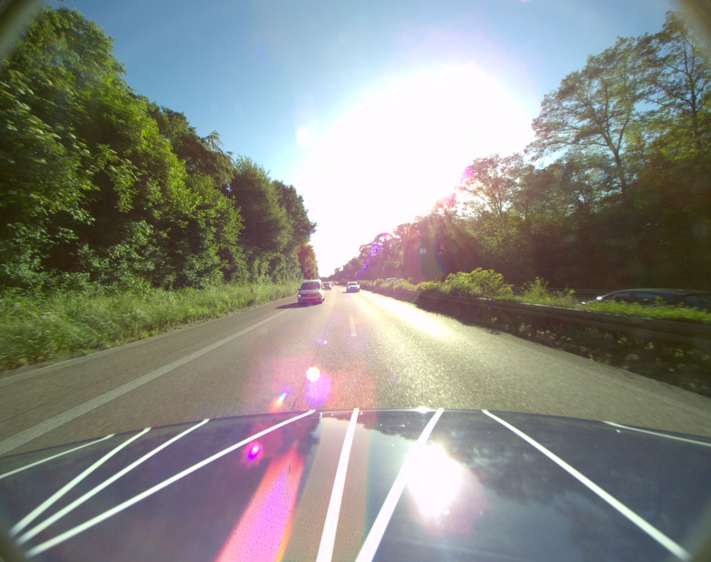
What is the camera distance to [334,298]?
78.1 feet

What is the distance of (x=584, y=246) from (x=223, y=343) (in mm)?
28634

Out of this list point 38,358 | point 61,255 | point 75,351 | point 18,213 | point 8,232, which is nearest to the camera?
point 38,358

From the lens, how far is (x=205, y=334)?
28.5 feet

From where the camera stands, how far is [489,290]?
35.0 ft

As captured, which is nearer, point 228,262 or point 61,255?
point 61,255

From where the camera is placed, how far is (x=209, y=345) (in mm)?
7172

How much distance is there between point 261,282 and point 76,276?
20671 millimetres

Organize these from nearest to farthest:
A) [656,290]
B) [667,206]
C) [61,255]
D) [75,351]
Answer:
[75,351] < [61,255] < [667,206] < [656,290]

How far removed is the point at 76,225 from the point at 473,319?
15503 millimetres

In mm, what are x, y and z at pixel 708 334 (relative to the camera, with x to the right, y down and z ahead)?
(4706, 672, 3347)

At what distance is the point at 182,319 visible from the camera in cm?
1008

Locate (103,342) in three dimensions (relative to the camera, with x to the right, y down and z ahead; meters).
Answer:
(-6.81, 1.58, 6.71)

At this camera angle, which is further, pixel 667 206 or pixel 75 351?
pixel 667 206

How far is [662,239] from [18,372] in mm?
29138

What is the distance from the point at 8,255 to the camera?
8353 millimetres

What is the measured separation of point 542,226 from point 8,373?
119 feet

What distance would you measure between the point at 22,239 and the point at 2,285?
7.52 feet

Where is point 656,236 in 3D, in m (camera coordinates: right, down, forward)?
(20.51, -3.24, 17.10)

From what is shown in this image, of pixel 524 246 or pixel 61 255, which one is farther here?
pixel 524 246

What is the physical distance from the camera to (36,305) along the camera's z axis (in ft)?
26.3

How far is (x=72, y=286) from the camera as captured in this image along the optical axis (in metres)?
9.19

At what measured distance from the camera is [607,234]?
805 inches
